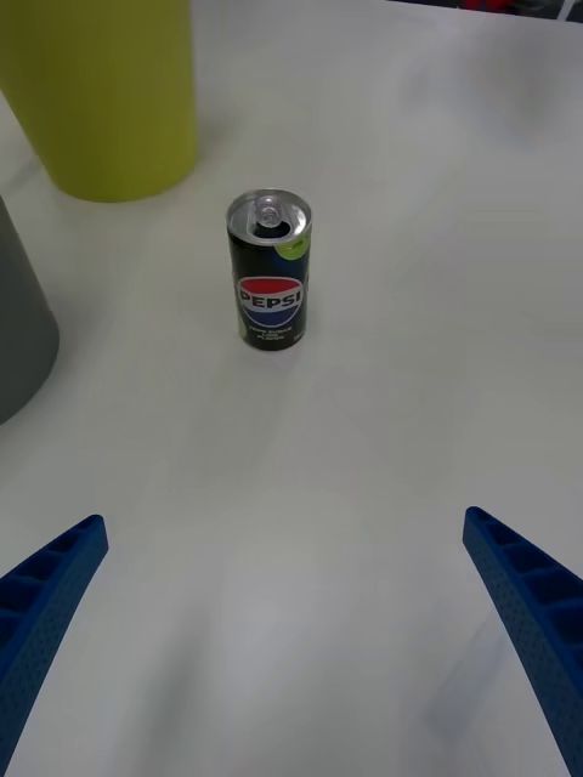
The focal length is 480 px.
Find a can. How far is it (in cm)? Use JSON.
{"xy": [272, 270], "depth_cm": 29.0}
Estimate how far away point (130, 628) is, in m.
0.260
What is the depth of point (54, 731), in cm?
23.5
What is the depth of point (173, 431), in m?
0.324
